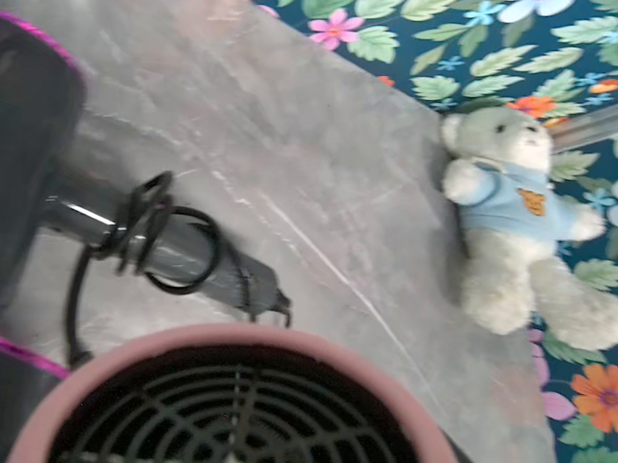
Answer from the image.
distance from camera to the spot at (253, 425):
0.074 m
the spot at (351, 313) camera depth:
0.431 m
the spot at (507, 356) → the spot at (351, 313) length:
0.344 m
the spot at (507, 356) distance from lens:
0.679 m
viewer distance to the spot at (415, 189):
0.582 m
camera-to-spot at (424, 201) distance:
0.594 m
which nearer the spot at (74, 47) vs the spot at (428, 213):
The spot at (74, 47)
